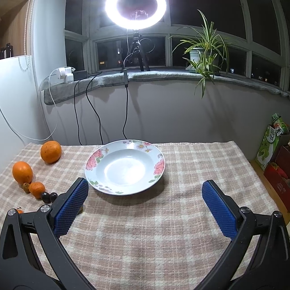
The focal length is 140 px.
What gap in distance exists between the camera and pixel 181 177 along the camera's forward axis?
11.40 inches

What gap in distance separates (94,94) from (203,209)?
525 mm

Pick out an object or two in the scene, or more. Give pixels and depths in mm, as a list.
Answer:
- table (165, 234): 182 mm
- plate (158, 168): 280 mm

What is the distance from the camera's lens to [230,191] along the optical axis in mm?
238

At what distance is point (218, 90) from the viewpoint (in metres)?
0.465

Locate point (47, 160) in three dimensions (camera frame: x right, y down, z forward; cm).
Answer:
(-27.9, 4.7, 32.1)

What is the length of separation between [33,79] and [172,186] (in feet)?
2.361

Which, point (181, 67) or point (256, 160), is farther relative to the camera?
point (181, 67)

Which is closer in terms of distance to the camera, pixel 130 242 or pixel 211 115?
pixel 130 242

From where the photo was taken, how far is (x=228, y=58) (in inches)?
15.40

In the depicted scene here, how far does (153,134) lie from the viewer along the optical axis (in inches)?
23.15

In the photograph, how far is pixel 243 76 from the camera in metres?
1.050

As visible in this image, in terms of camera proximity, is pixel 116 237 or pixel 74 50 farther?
pixel 74 50

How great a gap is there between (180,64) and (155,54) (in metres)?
0.243

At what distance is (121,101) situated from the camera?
20.23 inches

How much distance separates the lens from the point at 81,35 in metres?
0.765

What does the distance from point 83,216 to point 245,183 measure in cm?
35.0

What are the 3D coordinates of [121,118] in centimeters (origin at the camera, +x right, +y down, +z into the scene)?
(-9.5, -11.1, 55.3)
